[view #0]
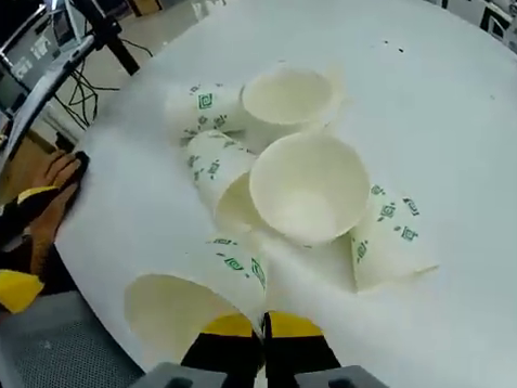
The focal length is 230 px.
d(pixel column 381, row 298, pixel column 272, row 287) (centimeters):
9.8
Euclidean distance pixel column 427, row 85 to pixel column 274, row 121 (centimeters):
28.6
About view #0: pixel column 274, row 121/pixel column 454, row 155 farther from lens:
pixel column 454, row 155
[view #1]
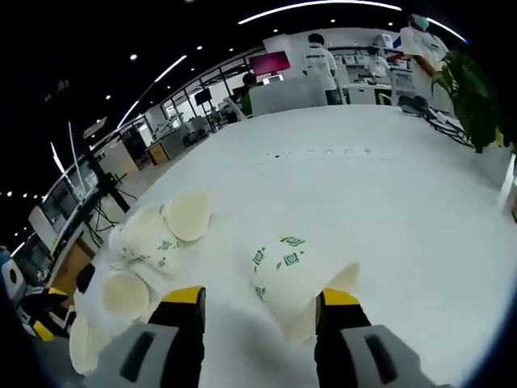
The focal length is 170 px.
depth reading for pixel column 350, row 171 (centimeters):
25.6
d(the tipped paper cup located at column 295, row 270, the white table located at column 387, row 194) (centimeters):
19.5
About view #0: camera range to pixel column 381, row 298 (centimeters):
16.3
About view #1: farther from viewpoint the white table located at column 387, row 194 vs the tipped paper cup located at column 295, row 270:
white table
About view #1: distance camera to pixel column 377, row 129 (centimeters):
35.8
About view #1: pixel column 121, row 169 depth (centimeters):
426.3
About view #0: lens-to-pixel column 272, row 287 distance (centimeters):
18.8
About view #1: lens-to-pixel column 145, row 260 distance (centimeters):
17.7
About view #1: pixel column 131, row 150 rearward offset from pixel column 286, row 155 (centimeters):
397.2
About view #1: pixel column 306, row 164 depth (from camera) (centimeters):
31.3
